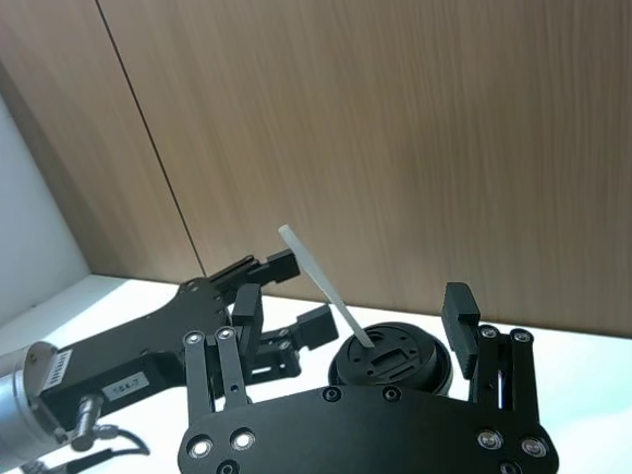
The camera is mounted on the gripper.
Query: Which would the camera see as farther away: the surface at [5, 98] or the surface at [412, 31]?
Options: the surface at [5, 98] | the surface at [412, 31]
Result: the surface at [5, 98]
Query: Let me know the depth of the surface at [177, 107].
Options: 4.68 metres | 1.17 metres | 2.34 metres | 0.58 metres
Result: 0.58 metres
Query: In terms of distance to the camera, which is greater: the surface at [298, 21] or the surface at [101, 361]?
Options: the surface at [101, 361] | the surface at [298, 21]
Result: the surface at [298, 21]
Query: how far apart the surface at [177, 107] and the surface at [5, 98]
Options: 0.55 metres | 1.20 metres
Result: 0.55 metres
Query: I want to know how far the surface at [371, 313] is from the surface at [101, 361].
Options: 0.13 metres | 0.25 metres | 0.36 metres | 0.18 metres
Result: 0.36 metres
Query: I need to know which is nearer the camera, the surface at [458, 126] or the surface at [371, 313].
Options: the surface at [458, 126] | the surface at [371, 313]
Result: the surface at [458, 126]
